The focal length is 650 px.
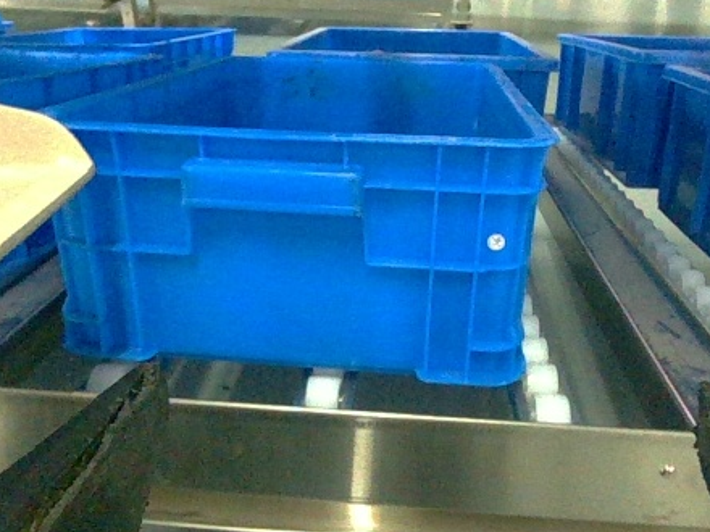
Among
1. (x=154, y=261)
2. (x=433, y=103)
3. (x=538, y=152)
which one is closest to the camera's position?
(x=538, y=152)

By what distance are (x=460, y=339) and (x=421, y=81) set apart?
44.0 cm

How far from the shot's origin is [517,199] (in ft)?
1.188

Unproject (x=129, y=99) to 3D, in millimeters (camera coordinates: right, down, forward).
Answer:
(-183, -136, 523)

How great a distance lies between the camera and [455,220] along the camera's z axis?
0.372 metres

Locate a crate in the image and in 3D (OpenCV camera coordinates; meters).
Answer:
[302,207], at (-0.029, -0.033, 0.364)

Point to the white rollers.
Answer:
(539,366)

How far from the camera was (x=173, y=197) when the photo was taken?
15.37 inches

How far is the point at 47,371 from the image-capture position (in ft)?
1.583

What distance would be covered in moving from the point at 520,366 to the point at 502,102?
24.8cm

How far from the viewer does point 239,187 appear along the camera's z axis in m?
0.366

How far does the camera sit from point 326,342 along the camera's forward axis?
42.5 centimetres

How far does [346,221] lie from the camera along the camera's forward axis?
0.382 meters

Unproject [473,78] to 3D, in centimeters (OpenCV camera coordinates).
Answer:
(13.8, -22.0, 74.4)

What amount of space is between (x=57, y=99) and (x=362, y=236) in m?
0.399

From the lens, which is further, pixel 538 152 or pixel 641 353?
pixel 641 353

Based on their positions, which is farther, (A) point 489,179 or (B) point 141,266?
(B) point 141,266

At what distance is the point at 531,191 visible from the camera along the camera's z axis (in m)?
0.357

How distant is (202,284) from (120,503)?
0.339 meters
